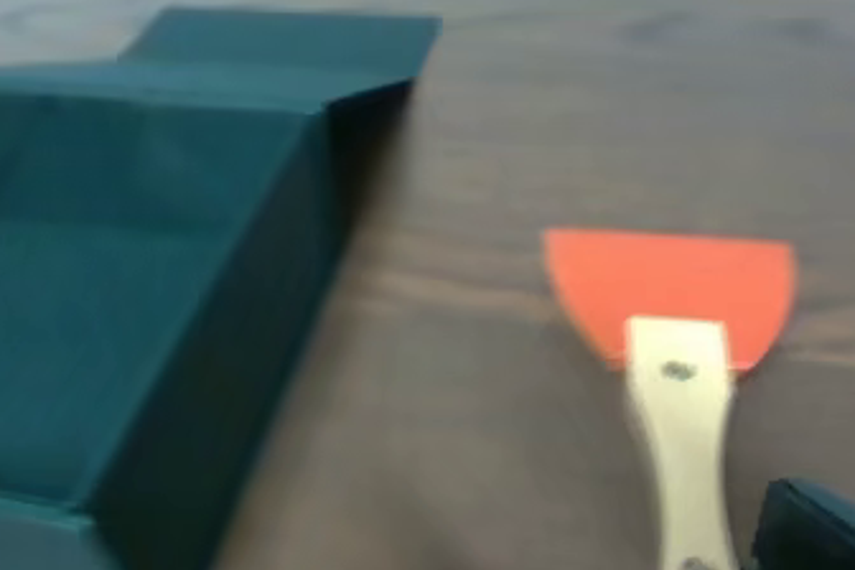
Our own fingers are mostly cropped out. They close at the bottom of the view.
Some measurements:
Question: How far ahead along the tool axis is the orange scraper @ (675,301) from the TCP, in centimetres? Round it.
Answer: 21 cm

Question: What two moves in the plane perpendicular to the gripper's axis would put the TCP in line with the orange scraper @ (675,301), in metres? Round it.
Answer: 0.12 m to the right and 0.08 m down

